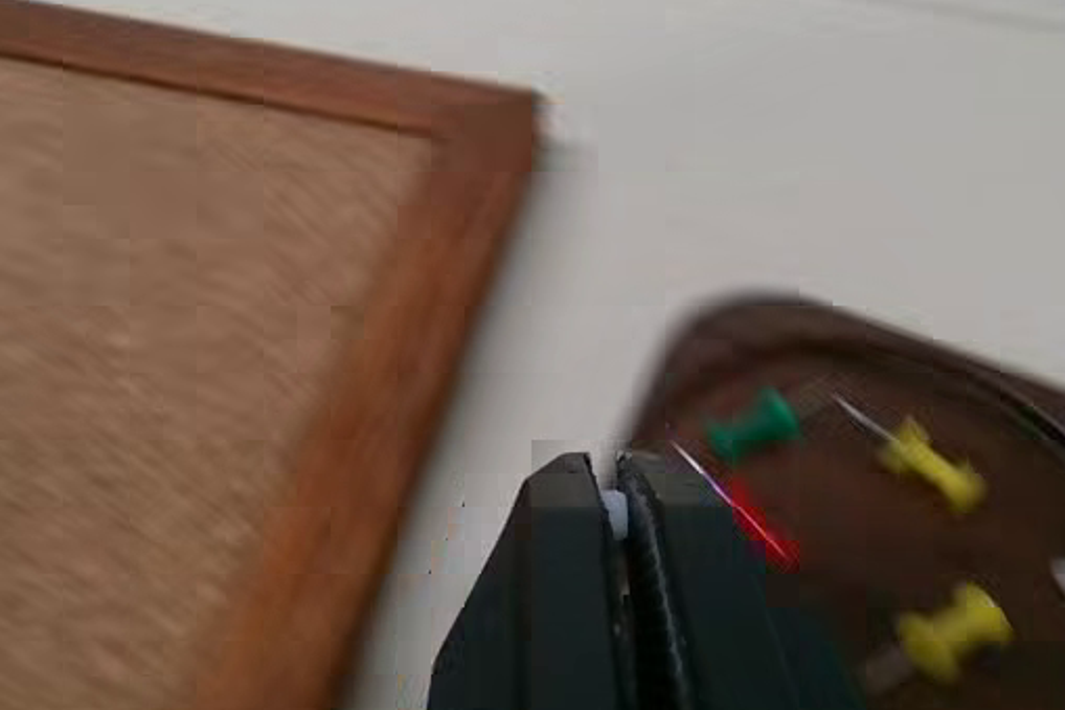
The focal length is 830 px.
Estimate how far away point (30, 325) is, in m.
0.153
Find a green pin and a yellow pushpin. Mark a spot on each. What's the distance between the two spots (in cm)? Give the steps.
Green pin: at (771, 422), depth ≈ 14.8 cm
Yellow pushpin: at (904, 453), depth ≈ 14.7 cm
Offset across the image ≈ 2.5 cm
Depth offset = 14.8 - 14.7 = 0.1 cm
Distance = sqrt(offset across the image^2 + depth offset^2) = sqrt(2.5^2 + 0.1^2) = 2.5 cm
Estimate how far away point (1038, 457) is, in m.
0.147
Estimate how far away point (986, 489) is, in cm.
14.4
